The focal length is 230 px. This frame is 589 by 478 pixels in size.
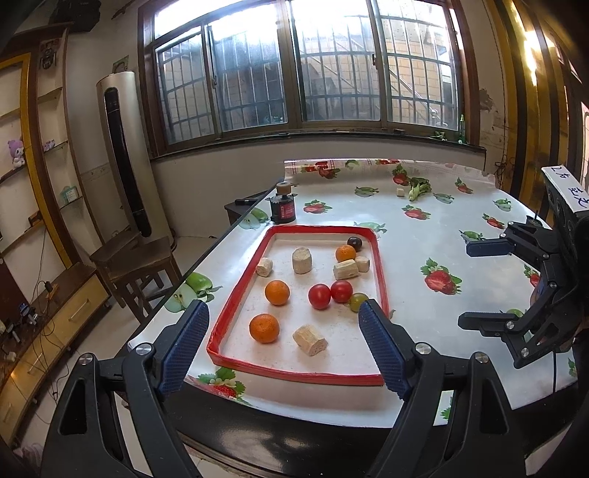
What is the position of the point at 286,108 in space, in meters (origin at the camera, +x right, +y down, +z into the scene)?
(0.027, -0.961, 1.440)

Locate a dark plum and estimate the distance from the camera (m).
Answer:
[354, 243], 0.397 m

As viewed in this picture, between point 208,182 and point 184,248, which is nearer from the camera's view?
point 208,182

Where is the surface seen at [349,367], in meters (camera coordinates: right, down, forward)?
(0.075, 0.141, 0.218)

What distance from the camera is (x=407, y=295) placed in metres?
0.296

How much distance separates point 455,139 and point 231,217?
1.678 meters

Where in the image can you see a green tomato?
[358,301]

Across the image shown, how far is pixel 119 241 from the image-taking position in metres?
1.265

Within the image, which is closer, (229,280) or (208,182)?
(229,280)

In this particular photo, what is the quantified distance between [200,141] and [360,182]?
1.557 meters

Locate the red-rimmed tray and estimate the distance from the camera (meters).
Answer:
[235, 294], 0.310 meters

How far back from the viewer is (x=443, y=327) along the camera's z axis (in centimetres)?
23.3

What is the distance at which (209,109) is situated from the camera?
1.667 m

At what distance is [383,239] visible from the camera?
1.419ft

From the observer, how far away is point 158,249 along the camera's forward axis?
1.097 metres

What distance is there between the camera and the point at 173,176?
6.057 feet

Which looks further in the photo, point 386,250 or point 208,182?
point 208,182

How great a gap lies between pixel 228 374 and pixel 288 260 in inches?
9.00

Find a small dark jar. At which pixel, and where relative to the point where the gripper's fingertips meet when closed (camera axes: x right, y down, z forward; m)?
(282,210), offset (0.000, -0.107, 0.392)

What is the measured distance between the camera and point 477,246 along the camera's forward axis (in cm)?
17.4

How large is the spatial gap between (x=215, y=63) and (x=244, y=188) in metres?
1.145
